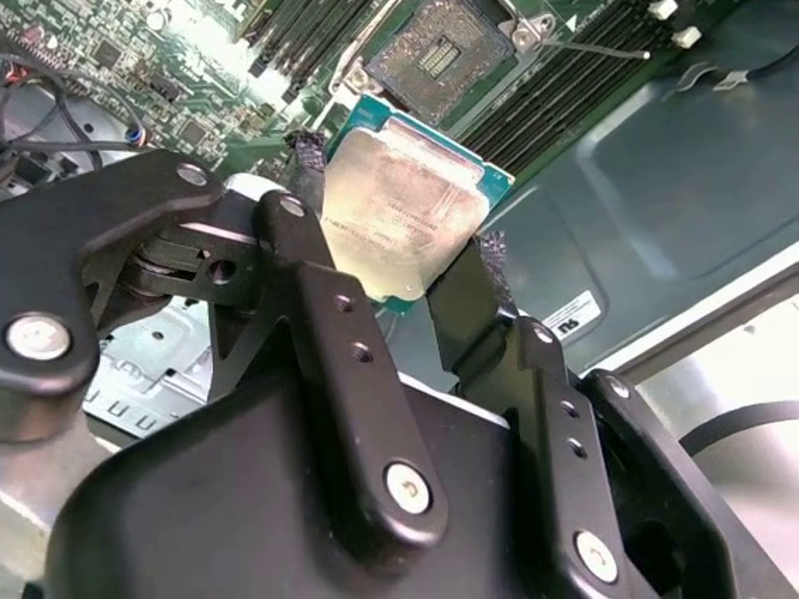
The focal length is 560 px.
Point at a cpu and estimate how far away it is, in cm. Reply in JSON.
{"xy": [413, 198], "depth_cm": 14.1}
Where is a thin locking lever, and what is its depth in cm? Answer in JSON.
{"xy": [593, 51], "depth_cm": 28.0}
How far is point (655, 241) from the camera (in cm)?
23.1
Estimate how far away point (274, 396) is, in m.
0.074
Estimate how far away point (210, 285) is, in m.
0.105
